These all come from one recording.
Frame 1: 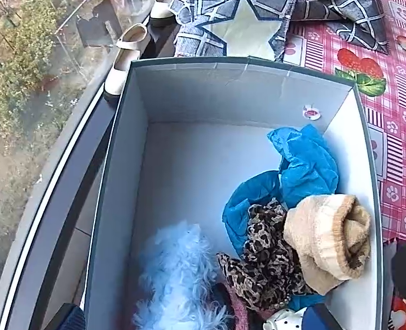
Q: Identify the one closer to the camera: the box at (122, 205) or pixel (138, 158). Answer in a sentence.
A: Looking at the box at (122, 205) and pixel (138, 158), the camera sits closer to the box at (122, 205).
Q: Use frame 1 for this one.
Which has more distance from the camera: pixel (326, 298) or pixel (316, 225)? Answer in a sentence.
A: Comparing pixel (326, 298) and pixel (316, 225), the more distant object is pixel (326, 298).
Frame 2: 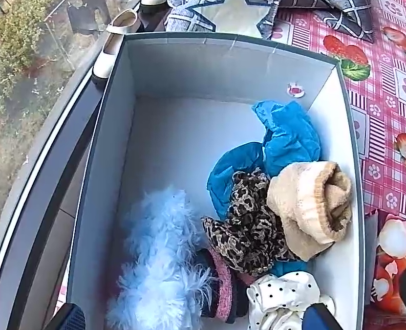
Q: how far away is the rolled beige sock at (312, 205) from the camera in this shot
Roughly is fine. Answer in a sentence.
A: The distance between the lens and the rolled beige sock at (312, 205) is 202 mm.
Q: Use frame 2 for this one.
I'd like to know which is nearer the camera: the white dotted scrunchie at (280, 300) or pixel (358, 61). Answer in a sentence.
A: The white dotted scrunchie at (280, 300) and pixel (358, 61) differ in depth, and the closer of them is the white dotted scrunchie at (280, 300).
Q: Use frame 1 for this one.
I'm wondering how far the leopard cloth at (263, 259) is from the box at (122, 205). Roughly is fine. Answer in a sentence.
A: The Euclidean distance from the box at (122, 205) to the leopard cloth at (263, 259) measures 126 mm.
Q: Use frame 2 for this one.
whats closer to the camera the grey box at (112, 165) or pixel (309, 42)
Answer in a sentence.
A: Looking at the grey box at (112, 165) and pixel (309, 42), the camera sits closer to the grey box at (112, 165).
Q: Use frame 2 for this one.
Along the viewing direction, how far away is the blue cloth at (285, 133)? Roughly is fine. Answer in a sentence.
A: The blue cloth at (285, 133) appears at a camera distance of 252 mm.
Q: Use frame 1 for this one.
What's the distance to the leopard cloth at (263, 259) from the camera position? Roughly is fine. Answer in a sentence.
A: From where the picture was taken, the leopard cloth at (263, 259) is about 222 mm away.
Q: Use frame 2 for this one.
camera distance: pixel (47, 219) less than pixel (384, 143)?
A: no
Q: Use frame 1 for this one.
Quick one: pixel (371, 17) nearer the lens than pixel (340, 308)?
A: no
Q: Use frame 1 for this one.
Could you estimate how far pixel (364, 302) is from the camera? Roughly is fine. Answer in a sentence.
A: From where the picture was taken, pixel (364, 302) is about 184 mm away.
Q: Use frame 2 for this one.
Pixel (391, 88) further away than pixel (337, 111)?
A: yes
